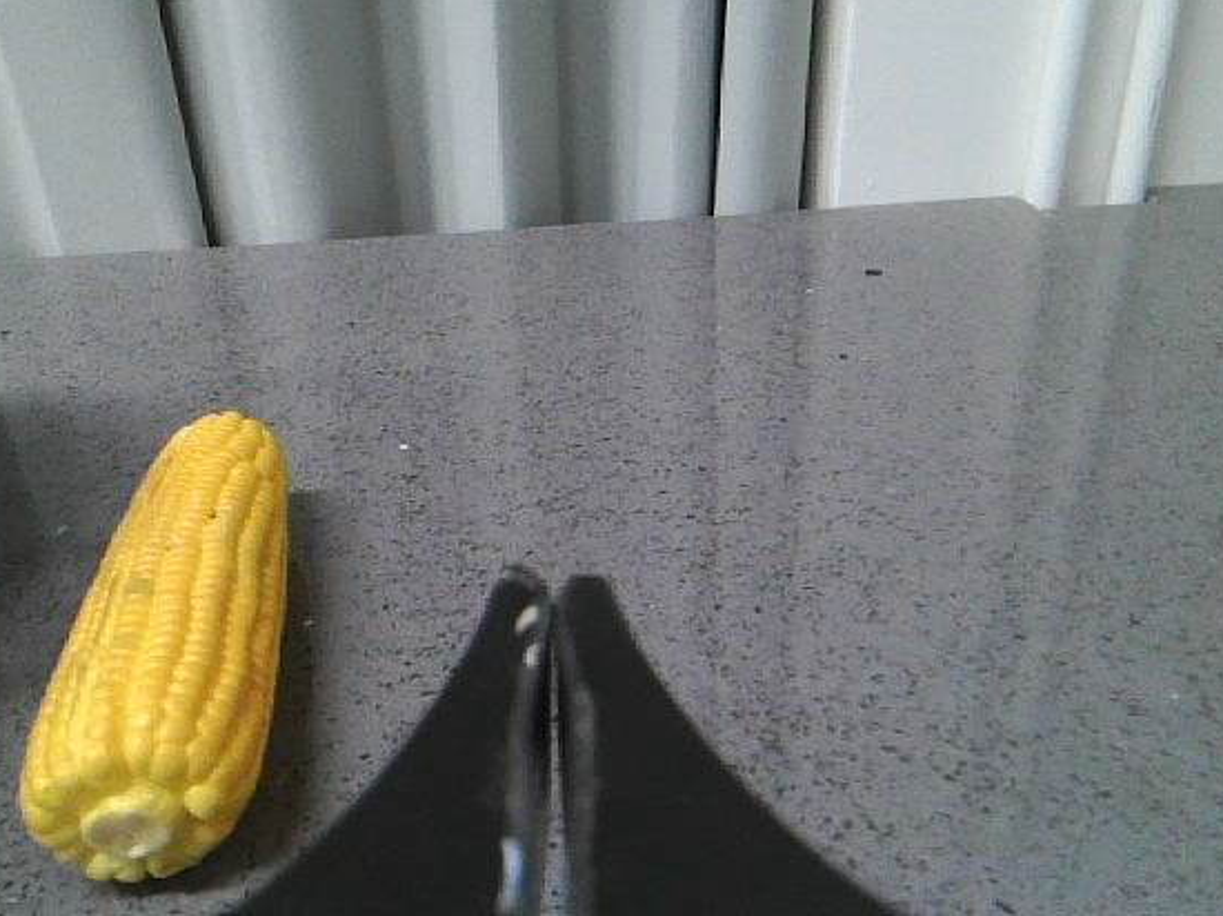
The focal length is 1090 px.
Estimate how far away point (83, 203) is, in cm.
62.3
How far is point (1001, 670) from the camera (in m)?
0.295
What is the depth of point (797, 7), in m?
0.622
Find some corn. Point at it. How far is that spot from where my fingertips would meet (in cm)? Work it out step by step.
Where the fingertips would meet: at (555, 654), depth ≈ 11.7 cm
Corn: at (143, 765), depth ≈ 22.7 cm
Forward = object depth - fingertip depth = 22.7 - 11.7 = 11.0 cm
Right of the fingertips ≈ -8.5 cm
Down from the fingertips ≈ 5.2 cm
Total distance = √(forward² + right² + down²) = √(11.0² + (-8.5)² + 5.2²) = 14.8 cm
